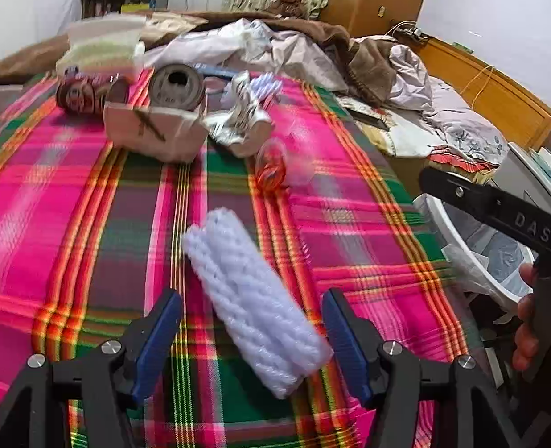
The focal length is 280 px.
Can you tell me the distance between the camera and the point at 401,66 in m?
0.905

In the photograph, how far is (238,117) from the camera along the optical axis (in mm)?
278

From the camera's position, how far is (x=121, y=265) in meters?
0.152

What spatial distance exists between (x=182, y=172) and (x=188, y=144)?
2.5 centimetres

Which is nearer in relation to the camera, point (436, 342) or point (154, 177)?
point (436, 342)

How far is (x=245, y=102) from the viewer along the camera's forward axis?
0.245 metres

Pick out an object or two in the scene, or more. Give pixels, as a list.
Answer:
- white foam net [250,298]

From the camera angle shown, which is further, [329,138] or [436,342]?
[329,138]

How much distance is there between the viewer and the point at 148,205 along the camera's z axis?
0.191 m

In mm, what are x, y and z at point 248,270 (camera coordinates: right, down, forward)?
(-13, 24, 139)

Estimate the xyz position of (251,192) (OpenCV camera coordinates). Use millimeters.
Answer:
(-20, -26, 228)

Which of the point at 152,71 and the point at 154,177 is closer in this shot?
the point at 154,177

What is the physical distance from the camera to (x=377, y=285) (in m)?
0.193

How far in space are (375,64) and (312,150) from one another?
839 millimetres

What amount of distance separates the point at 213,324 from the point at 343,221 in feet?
0.466

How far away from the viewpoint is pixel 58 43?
45.6 cm

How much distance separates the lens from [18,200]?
154 mm

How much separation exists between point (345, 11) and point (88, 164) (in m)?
2.274
